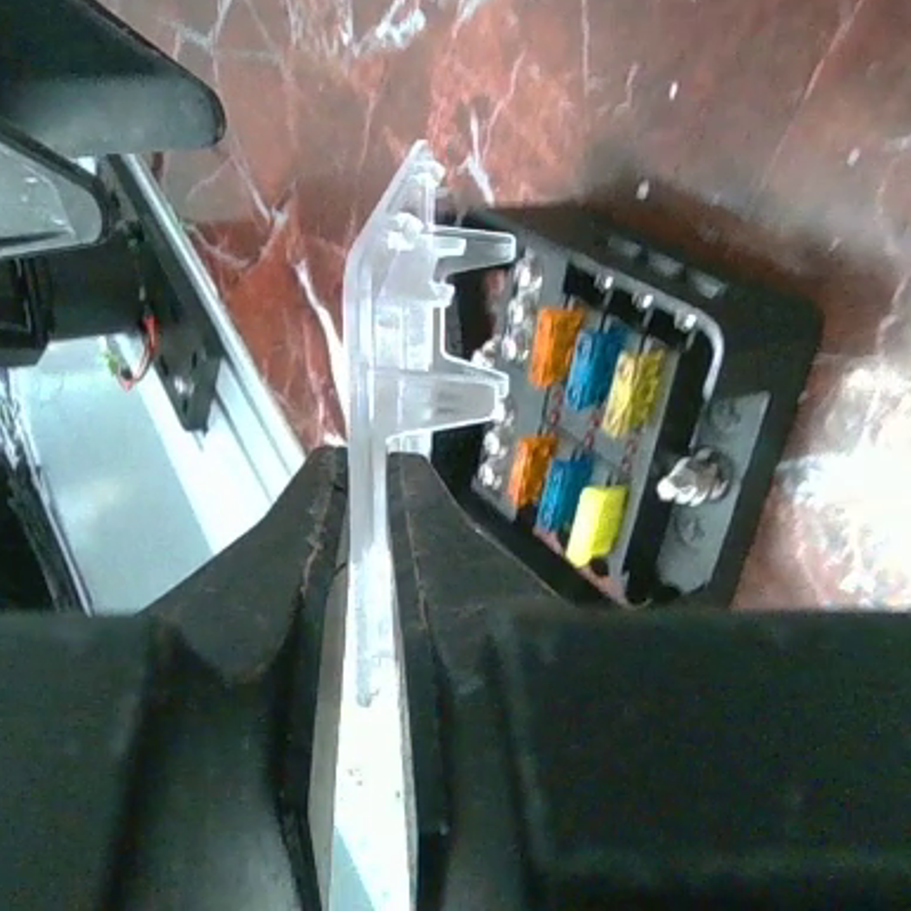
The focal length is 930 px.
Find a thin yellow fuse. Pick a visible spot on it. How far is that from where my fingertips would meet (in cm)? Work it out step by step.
Where the fingertips would meet: at (342, 463), depth ≈ 14.9 cm
Thin yellow fuse: at (599, 509), depth ≈ 21.1 cm
Ahead = object depth − fingertip depth = 21.1 − 14.9 = 6.2 cm
Right of the fingertips ≈ 5.6 cm
Down from the fingertips ≈ 1.8 cm
Total distance = √(ahead² + right² + down²) = √(6.2² + 5.6² + 1.8²) = 8.5 cm
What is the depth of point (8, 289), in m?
0.489
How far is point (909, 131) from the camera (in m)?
0.173
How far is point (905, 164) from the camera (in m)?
0.174
